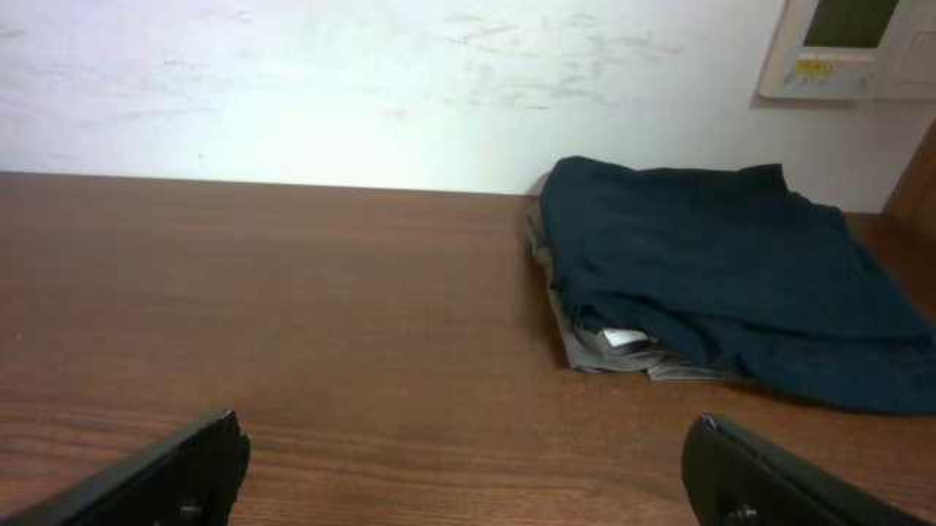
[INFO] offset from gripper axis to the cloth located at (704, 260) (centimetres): 19 to the right; 9 down
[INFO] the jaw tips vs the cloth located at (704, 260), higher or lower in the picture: lower
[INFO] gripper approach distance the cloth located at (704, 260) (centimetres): 28
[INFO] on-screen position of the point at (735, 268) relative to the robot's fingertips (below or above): above
